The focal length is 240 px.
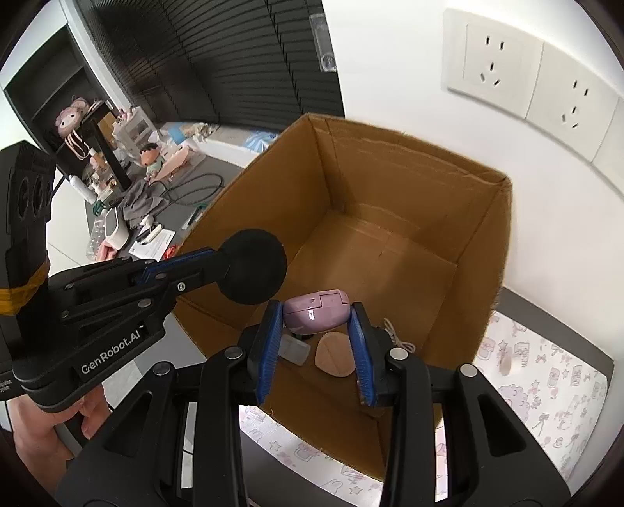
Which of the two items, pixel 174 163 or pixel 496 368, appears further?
pixel 174 163

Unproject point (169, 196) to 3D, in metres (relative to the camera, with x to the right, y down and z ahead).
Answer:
(-0.416, -0.149, 0.614)

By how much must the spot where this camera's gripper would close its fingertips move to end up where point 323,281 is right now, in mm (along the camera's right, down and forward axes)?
(21, 20, 272)

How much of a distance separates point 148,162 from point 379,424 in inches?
40.13

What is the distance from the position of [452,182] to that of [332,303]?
0.237m

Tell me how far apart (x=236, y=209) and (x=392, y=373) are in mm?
253

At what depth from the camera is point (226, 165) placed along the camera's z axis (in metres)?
0.649

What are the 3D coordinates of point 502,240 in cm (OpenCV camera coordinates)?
(16.6, -0.6, 15.9)

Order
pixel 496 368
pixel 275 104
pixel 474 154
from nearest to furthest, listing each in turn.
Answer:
pixel 474 154 < pixel 496 368 < pixel 275 104

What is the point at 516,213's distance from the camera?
216 mm

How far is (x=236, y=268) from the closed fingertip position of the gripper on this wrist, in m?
0.062

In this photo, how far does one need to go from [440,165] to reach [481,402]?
25.9cm

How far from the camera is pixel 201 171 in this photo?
2.194 feet

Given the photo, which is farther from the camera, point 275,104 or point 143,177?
point 143,177

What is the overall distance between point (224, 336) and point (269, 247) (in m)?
0.166

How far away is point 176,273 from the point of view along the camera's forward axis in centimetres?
12.4

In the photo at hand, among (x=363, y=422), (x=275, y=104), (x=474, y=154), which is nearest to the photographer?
(x=474, y=154)

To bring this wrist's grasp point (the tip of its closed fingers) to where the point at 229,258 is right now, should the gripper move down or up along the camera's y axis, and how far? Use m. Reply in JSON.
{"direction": "up", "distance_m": 0.029}

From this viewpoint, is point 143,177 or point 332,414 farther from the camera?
point 143,177

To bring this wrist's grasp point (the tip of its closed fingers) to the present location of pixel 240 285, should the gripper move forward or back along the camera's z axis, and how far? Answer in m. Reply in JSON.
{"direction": "forward", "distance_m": 0.032}

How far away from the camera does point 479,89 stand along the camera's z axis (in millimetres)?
143

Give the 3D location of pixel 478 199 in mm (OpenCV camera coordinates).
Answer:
(204, -58, 238)

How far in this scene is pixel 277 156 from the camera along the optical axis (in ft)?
0.964

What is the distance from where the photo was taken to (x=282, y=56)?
287 millimetres

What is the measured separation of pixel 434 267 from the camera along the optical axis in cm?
36.5

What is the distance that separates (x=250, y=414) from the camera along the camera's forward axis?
323 mm

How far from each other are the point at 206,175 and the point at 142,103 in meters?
0.671
